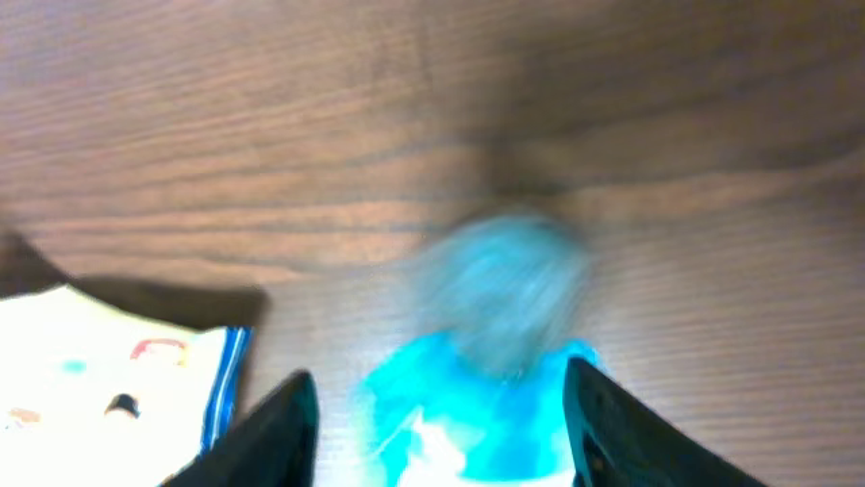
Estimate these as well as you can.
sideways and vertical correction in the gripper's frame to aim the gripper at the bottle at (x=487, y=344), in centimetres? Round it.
In the gripper's frame, pointing the fingers straight at the bottle at (x=487, y=344) calls for a shift of 3 cm right and 6 cm down.
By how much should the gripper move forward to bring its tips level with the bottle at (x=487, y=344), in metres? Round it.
Approximately 0.10 m.
